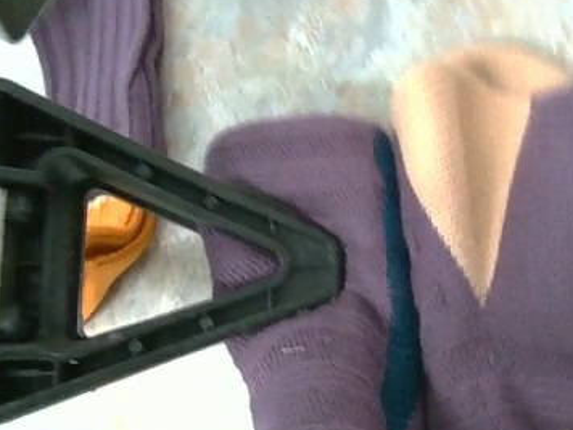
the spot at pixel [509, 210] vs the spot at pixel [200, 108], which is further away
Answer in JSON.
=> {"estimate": "spot at pixel [200, 108]"}
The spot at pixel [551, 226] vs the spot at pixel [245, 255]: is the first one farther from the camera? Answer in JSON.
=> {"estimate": false}
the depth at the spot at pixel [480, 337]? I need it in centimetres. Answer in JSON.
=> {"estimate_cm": 12.2}
